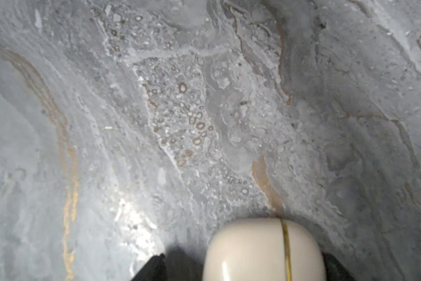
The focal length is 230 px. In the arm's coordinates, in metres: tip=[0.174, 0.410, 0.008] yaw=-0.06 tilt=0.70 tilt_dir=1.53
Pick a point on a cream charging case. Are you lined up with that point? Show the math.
Cream charging case: pixel (264, 279)
Spot straight below the gripper: (239, 269)
Gap right in the picture ≈ 0.009 m
Gap up in the picture ≈ 0.002 m
Picture right, in the arm's axes = (cos(yaw), sin(yaw)) = (cos(-0.06), sin(-0.06)) = (0.998, -0.060)
Picture up, in the arm's axes = (-sin(yaw), cos(yaw)) = (0.060, 0.998)
Move = gap right × picture right + gap up × picture up = 0.009 × (0.998, -0.060) + 0.002 × (0.060, 0.998) = (0.009, 0.001) m
Goal = tip + move = (0.174, 0.410) + (0.009, 0.001) = (0.183, 0.411) m
Length of the move = √(0.009² + 0.001²) = 0.009 m
Lined up (within 0.02 m)? 0.009 < 0.02, so yes
